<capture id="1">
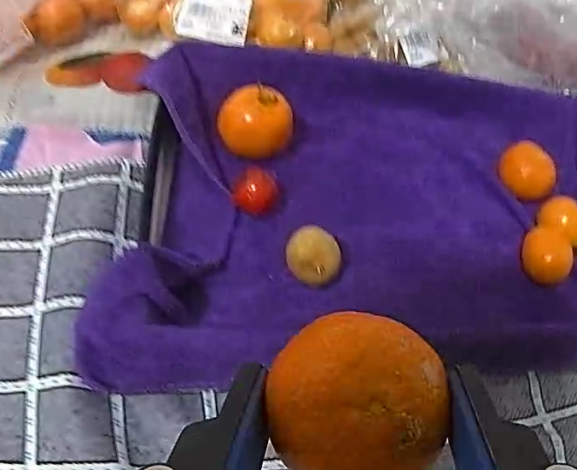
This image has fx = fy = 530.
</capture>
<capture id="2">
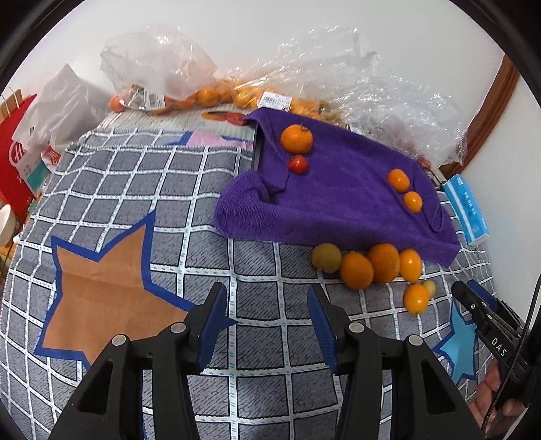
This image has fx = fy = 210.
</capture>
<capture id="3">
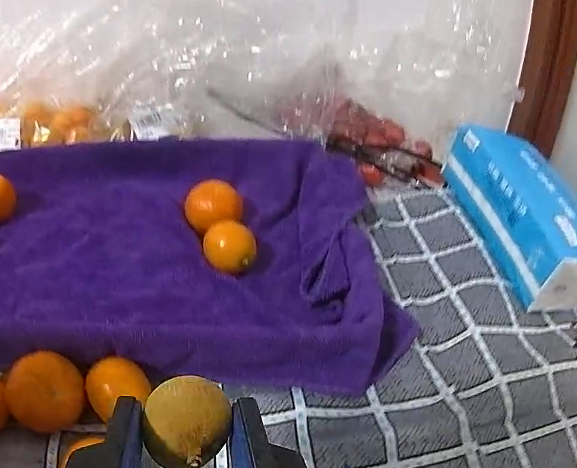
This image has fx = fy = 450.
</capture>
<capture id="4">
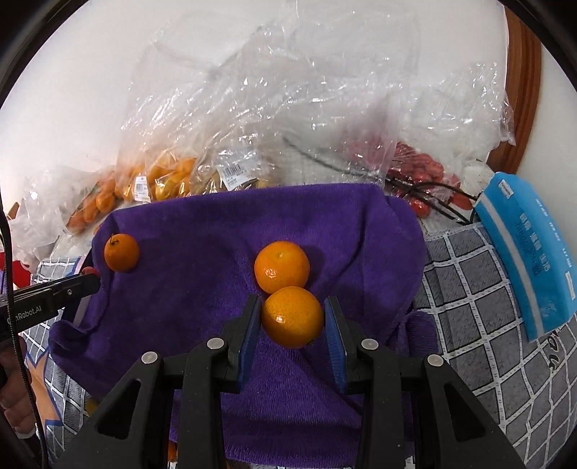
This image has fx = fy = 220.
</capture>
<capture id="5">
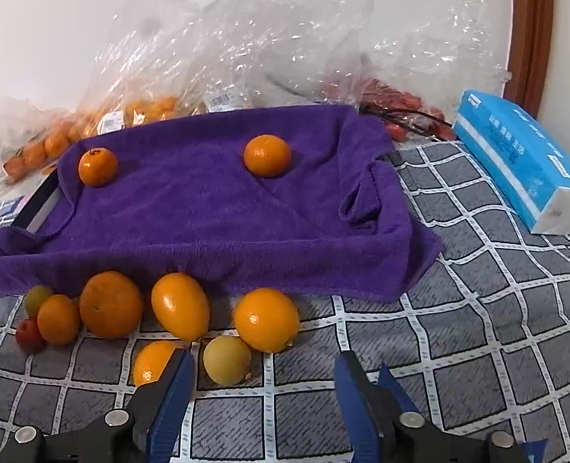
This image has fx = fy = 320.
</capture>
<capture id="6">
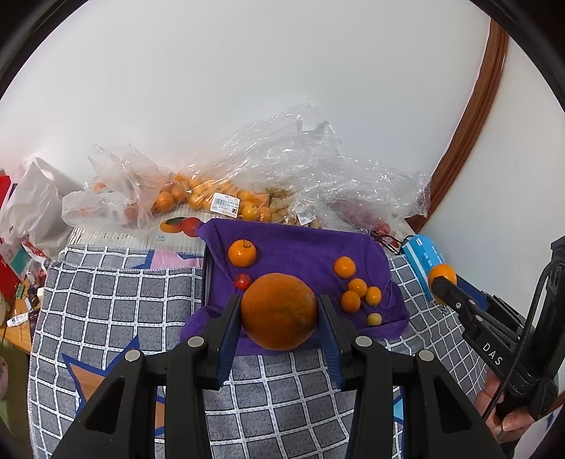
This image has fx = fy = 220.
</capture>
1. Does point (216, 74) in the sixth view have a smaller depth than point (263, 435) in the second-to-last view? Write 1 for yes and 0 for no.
0
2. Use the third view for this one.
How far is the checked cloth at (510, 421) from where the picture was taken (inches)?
8.7
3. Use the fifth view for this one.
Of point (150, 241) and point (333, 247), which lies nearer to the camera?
point (333, 247)
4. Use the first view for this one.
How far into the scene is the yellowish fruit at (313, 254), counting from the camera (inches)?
9.8
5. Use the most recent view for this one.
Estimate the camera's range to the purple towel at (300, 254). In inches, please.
15.4
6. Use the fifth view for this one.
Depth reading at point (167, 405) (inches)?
2.9
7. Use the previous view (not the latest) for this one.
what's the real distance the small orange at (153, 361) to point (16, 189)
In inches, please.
16.0
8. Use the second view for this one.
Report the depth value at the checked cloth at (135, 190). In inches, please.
7.4
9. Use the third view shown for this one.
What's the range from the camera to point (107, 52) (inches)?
15.6
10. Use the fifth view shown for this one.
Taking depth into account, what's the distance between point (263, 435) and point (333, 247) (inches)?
4.0
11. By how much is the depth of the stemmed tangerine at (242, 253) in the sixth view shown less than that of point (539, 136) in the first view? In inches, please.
1.9
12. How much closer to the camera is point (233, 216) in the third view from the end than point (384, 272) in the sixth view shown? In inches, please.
6.9
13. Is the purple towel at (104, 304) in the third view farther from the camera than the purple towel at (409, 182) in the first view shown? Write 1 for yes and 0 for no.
0
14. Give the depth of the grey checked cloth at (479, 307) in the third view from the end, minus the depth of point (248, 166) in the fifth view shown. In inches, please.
-5.6
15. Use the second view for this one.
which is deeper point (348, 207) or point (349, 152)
point (349, 152)
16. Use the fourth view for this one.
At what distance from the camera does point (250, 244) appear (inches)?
7.8
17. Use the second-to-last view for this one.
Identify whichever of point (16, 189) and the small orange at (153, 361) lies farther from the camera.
point (16, 189)
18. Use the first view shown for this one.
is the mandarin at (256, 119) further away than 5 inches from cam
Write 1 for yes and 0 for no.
1
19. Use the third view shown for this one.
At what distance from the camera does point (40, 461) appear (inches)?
6.9
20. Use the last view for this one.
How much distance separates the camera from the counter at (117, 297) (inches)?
9.5
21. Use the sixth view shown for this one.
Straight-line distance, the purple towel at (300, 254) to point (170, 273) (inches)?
8.9
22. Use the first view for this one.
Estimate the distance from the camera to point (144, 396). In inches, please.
8.6
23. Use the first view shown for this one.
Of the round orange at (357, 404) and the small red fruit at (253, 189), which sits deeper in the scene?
small red fruit
